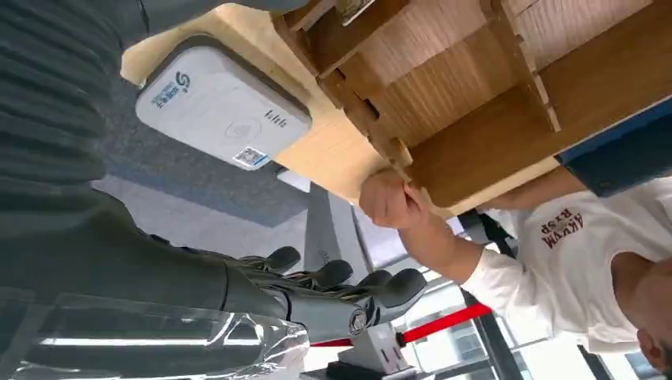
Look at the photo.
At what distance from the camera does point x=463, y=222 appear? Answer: around 40.6 inches
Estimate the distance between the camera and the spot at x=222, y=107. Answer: around 10.6 inches
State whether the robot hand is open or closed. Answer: Open, fingers extended
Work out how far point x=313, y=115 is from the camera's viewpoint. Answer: around 13.7 inches
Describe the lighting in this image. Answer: The scene is brightly lit, with the windows in the background looking washed out.
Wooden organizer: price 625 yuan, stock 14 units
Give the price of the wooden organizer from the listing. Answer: The wooden organizer is priced at 625 yuan.
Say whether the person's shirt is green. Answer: No, it's white
